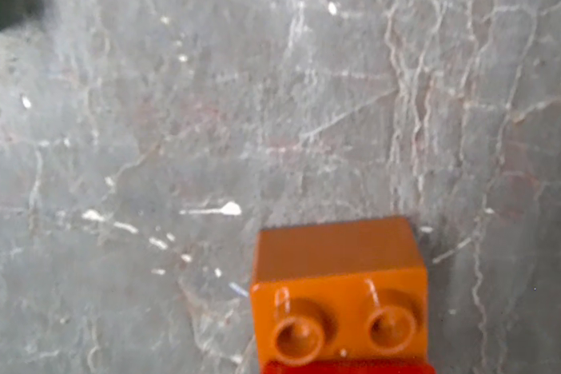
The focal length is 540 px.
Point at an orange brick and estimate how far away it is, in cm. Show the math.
Pixel: (339, 279)
Opposite edges: (250, 295), (426, 286)
Size in pixels = sqrt((426 - 250)**2 + (295 - 286)**2) = 176 px
True size ~ 3.1 cm
Distance = focal length * true size / size in pixels = 540 * 3.1 / 176 = 9.5 cm
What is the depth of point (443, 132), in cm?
10.8
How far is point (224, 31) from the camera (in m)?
0.098
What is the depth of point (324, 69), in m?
0.102
